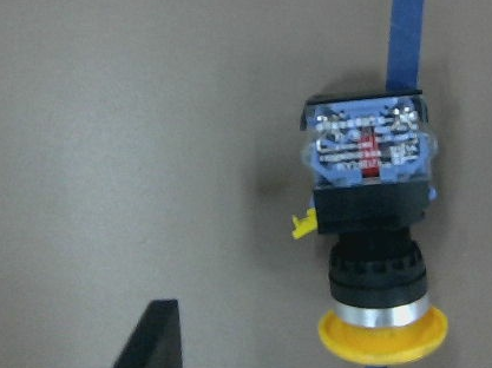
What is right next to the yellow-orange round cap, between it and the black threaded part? A silver metal ring
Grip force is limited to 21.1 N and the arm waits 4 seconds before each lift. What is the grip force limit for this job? 21.1 N
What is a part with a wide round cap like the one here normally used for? Pressing to switch a machine on or off
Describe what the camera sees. A push-button switch assembly with a yellow-orange cap, a silver ring and a black body lies on a plain grey surface. Its other end is a clear and blue housing with a strip of blue running up from it to the edge of the view. A dark shape pokes in at the bottom edge.
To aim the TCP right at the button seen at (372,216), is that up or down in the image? Up.
